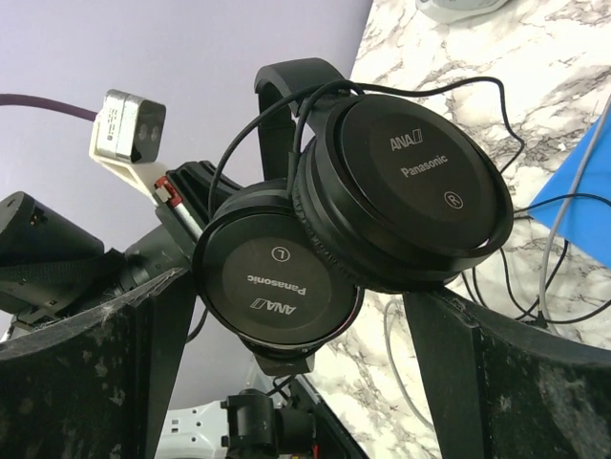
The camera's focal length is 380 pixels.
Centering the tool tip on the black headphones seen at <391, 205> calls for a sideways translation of three centimetres to the right.
